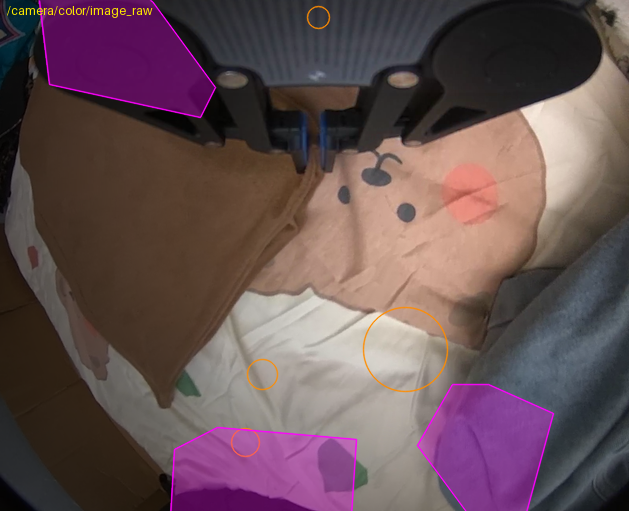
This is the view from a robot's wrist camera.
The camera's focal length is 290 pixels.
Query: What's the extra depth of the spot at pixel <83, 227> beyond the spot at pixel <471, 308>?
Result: 3.9 inches
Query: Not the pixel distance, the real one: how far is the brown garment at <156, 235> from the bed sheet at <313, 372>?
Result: 6.9 inches
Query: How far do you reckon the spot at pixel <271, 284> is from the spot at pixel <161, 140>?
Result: 6.0 inches
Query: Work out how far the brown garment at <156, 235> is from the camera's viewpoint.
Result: 8.9 inches
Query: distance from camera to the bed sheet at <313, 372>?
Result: 8.4 inches
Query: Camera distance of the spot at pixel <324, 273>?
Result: 7.7 inches
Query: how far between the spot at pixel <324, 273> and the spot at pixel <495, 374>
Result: 5.0 inches
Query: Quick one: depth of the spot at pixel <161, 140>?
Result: 8.2 inches
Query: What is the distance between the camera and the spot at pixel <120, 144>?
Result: 8.9 inches
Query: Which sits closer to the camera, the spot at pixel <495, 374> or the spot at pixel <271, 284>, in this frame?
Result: the spot at pixel <495, 374>
